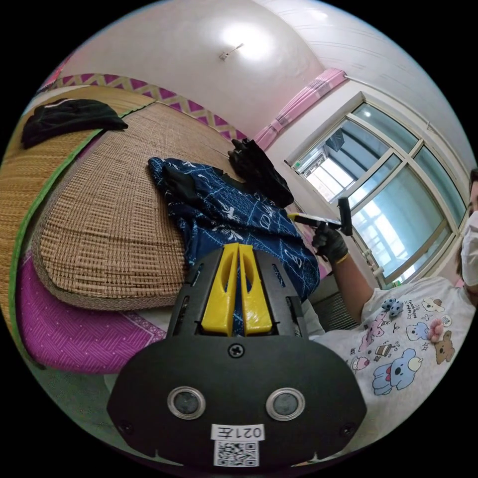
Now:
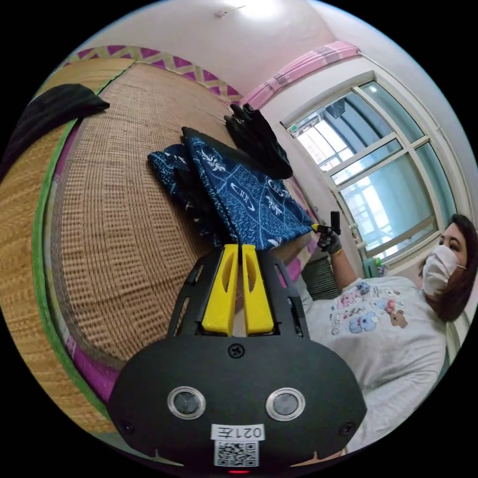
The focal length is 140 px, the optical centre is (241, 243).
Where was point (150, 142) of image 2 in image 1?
[154, 156]
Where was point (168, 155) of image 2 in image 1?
[164, 161]
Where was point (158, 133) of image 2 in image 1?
[162, 152]
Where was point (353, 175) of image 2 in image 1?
[358, 201]
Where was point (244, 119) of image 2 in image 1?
[241, 149]
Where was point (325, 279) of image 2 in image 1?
[342, 315]
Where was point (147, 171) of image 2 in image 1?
[145, 171]
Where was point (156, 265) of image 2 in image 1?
[123, 226]
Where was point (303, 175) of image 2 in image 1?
[310, 208]
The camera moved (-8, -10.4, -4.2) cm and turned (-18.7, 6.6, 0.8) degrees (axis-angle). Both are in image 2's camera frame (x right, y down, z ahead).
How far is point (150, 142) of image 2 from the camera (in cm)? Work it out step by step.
Match in image 1: (154, 156)
Lens distortion: too large to triangulate
Depth ≈ 23.3 cm
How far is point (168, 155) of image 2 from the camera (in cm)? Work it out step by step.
Match in image 1: (164, 161)
Lens distortion: too large to triangulate
Depth ≈ 23.3 cm
